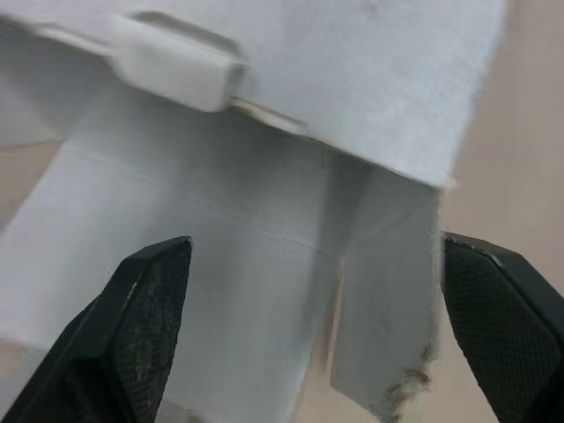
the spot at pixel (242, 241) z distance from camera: 17.8 centimeters.
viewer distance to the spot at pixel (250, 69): 7.2 centimeters.
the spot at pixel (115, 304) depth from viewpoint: 6.3 centimeters.
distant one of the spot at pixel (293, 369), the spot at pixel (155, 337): The spot at pixel (293, 369).
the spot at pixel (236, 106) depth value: 7.3 centimeters.
